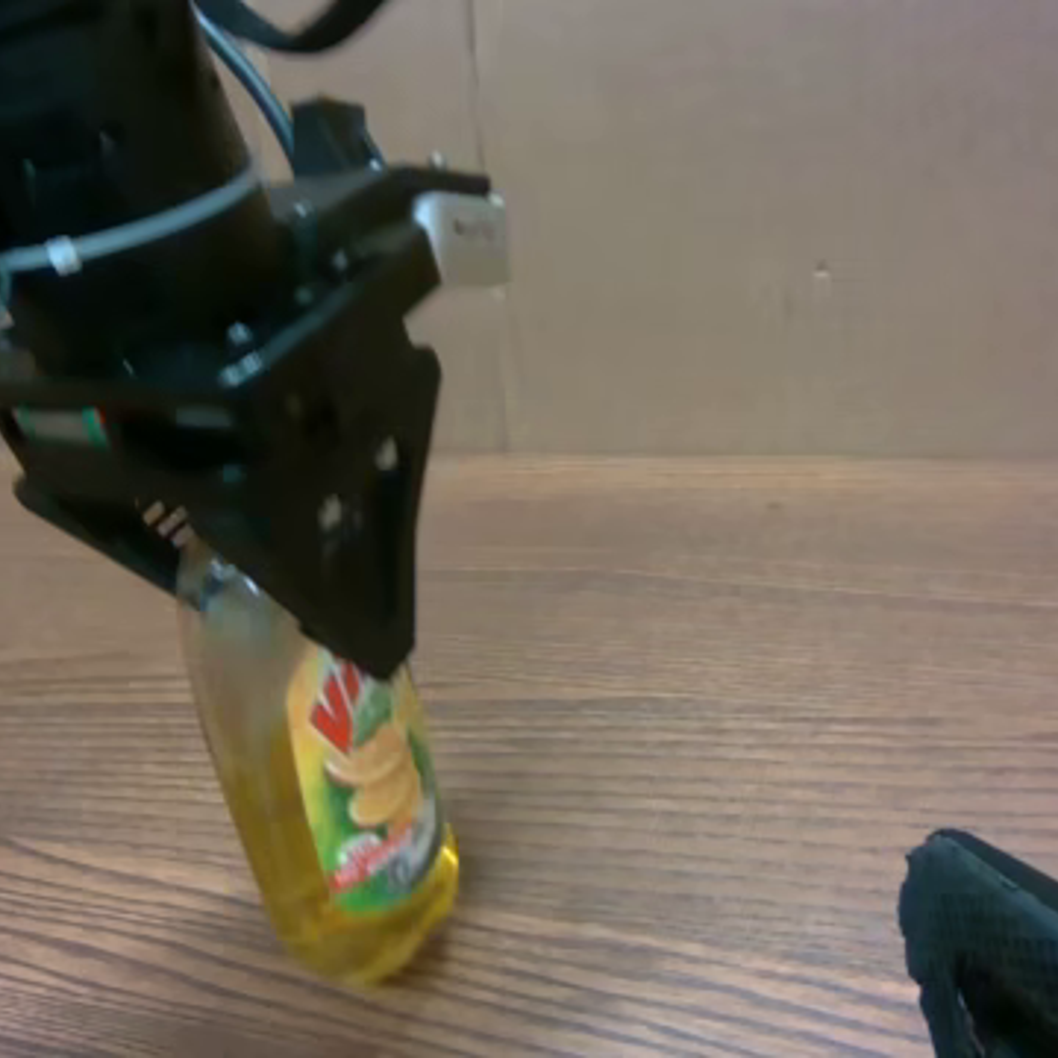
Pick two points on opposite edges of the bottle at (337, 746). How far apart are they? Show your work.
Physical span ≈ 5.2 cm
Edges: (223, 778), (424, 723)
Apparent span = √((424 - 223)² + (778 - 723)²) = 208 px
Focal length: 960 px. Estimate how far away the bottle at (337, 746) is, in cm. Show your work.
Distance = focal length · physical span / apparent span = 960 · 5.2 / 208 = 24.0 cm
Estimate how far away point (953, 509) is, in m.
0.514
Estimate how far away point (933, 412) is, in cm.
56.0
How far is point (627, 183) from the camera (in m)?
0.549
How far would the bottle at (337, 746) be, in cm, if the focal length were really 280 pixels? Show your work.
Distance = focal length · physical span / apparent span = 280 · 5.2 / 208 = 7.0 cm
